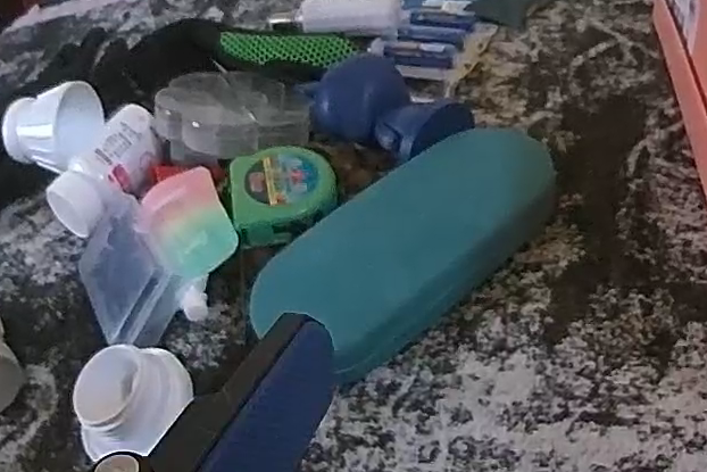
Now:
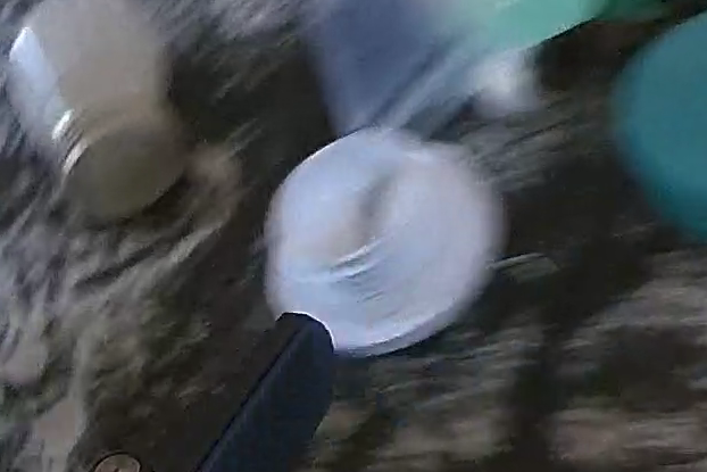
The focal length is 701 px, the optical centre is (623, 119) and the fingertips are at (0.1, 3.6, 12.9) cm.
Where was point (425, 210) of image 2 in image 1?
[148, 386]
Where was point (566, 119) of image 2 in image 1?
[230, 322]
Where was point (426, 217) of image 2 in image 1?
[149, 390]
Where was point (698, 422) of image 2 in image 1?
out of view
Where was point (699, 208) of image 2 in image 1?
[292, 361]
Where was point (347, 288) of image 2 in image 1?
[116, 435]
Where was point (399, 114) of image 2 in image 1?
[135, 330]
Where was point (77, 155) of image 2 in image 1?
out of view
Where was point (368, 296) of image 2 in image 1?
[128, 438]
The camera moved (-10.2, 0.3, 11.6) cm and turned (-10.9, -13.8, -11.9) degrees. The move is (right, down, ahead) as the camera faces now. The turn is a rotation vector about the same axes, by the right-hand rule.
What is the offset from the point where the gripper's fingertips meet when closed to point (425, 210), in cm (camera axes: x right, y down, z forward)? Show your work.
Match in image 1: (148, 386)
Lens distortion: too large to triangulate
Estimated depth: about 16.6 cm
Right of the camera = (x - centre x) * depth / focal length = (425 - 623) * 16.6 / 701 = -4.7 cm
Down from the camera = (y - centre y) * depth / focal length = (210 - 119) * 16.6 / 701 = 2.2 cm
From the fingertips = (right, down, depth) - fingertips = (-4.7, 2.2, 16.6) - (0.1, 3.6, 12.9) = (-4.8, -1.4, 3.7) cm
If I closed now, would that point be between the fingertips? no
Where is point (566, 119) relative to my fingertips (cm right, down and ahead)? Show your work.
Match in image 1: (230, 322)
Lens distortion: too large to triangulate
Estimated depth: about 21.8 cm
Right of the camera = (x - centre x) * depth / focal length = (566 - 623) * 21.8 / 701 = -1.8 cm
Down from the camera = (y - centre y) * depth / focal length = (119 - 119) * 21.8 / 701 = 0.0 cm
From the fingertips = (right, down, depth) - fingertips = (-1.8, 0.0, 21.8) - (0.1, 3.6, 12.9) = (-1.9, -3.6, 8.9) cm
If I closed now, would that point be between the fingertips? no
